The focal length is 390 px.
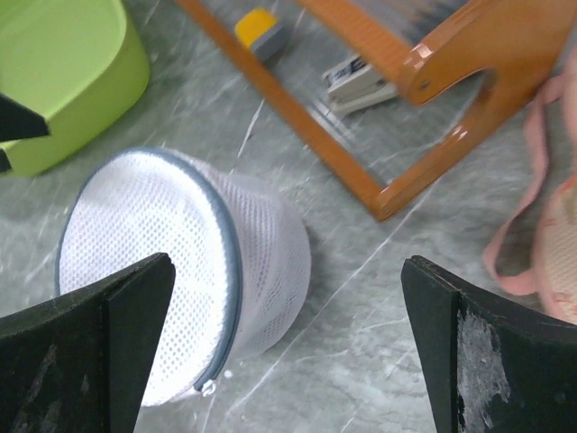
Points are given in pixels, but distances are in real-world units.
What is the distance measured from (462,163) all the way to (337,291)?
158 millimetres

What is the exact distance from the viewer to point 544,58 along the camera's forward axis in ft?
0.91

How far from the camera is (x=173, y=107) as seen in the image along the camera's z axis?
47.0 centimetres

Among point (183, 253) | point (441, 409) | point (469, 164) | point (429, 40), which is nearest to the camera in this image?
point (441, 409)

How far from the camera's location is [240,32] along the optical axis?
16.64 inches

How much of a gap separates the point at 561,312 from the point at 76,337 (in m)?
0.28

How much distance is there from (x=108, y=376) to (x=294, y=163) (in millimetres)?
313

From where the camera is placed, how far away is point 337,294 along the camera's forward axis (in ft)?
1.12

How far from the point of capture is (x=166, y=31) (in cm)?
51.7

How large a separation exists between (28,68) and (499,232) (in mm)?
660

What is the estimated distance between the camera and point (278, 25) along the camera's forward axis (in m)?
0.41

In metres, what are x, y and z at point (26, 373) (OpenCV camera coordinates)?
(-0.047, 0.028, 0.072)

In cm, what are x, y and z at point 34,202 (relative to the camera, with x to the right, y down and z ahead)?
(-31.6, -1.8, 49.5)

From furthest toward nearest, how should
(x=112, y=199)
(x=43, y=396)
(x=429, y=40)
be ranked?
(x=112, y=199)
(x=429, y=40)
(x=43, y=396)

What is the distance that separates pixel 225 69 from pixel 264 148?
125 mm

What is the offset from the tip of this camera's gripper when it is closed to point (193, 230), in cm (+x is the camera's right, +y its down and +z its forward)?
(-5.6, -1.0, 8.7)

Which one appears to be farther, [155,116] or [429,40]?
[155,116]

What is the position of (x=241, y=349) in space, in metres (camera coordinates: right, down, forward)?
(-0.034, 0.095, 0.280)

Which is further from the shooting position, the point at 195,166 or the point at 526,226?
the point at 526,226

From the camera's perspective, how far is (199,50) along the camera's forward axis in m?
0.49

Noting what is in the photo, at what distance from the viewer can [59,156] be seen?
1.590 feet

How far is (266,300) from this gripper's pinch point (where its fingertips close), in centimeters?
11.7

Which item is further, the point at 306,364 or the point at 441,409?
the point at 306,364

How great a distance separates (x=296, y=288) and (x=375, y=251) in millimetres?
84

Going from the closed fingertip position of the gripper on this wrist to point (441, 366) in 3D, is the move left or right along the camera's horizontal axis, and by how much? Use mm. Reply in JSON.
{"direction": "right", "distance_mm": 43}

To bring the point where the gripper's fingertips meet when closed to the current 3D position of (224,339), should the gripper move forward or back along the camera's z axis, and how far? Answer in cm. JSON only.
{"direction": "forward", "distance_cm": 6.4}

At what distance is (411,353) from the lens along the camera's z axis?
30.8cm
